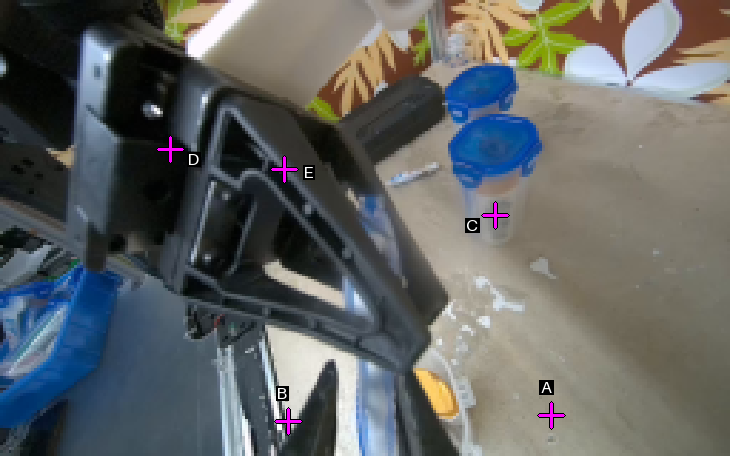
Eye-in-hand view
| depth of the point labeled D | 0.08 metres. |
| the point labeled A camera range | 0.25 metres. |
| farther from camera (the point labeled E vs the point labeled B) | The point labeled B. |
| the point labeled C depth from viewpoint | 0.31 metres. |
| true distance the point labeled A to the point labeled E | 0.33 metres. |
